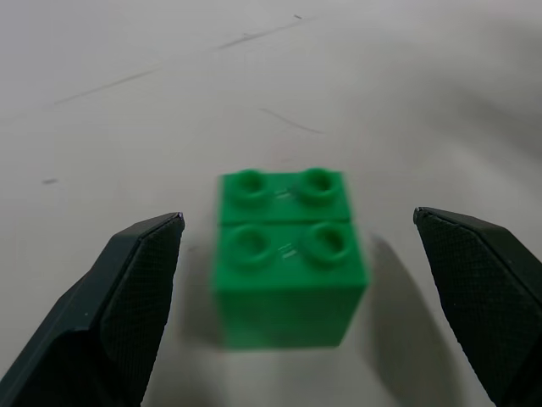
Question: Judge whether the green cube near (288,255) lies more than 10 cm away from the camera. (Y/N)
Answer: N

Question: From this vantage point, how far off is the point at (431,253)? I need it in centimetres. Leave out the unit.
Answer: 9.1

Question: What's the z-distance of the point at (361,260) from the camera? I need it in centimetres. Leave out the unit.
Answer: 7.8

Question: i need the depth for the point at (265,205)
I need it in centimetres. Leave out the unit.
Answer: 8.7

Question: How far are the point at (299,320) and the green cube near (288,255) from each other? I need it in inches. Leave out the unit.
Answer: 0.8

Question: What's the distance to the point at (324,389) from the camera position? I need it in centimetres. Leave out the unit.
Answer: 8.7

